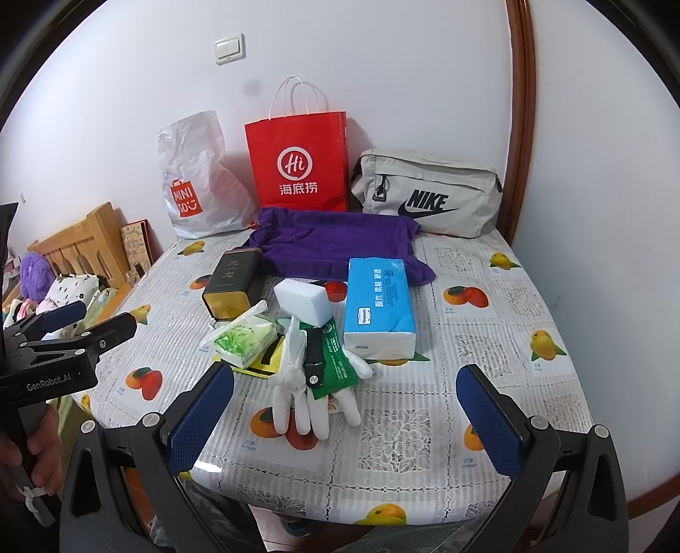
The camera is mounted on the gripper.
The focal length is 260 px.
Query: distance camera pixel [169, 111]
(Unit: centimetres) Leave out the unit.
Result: 54.0
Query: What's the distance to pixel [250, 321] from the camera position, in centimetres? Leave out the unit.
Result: 32.6
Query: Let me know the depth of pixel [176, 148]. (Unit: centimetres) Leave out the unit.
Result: 44.6
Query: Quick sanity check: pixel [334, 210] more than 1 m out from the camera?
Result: no
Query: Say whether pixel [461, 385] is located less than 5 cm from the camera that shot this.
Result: no
